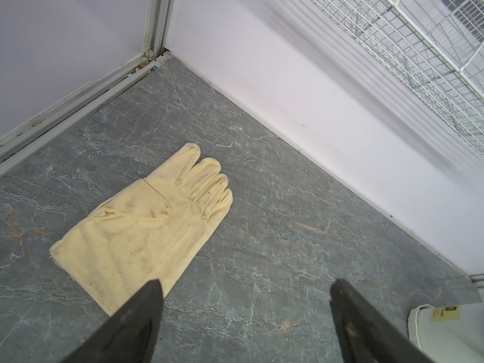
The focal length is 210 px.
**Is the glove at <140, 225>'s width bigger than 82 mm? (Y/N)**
Y

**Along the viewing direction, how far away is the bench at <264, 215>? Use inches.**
15.8 in

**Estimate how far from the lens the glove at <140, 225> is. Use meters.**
0.288 m

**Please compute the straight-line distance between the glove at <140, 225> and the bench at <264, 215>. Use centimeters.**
21.4 cm

